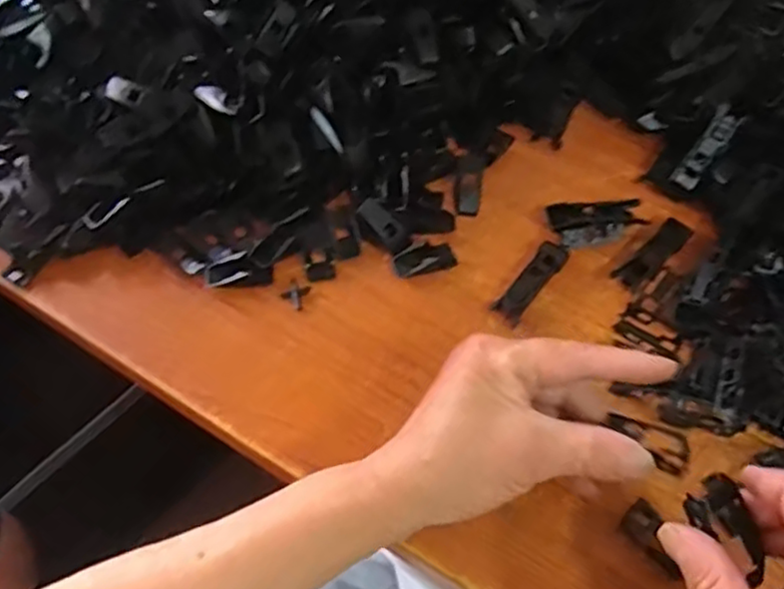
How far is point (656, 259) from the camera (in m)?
0.433
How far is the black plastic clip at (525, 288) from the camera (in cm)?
43.0
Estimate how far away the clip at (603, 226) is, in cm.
45.5
